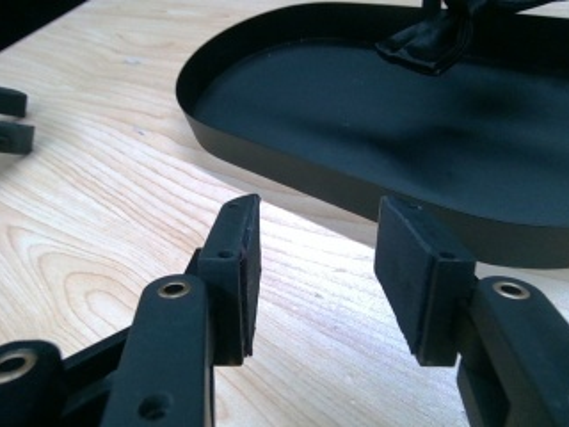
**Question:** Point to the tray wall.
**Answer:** 285,168

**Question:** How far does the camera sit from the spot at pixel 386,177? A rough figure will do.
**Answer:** 207 millimetres.

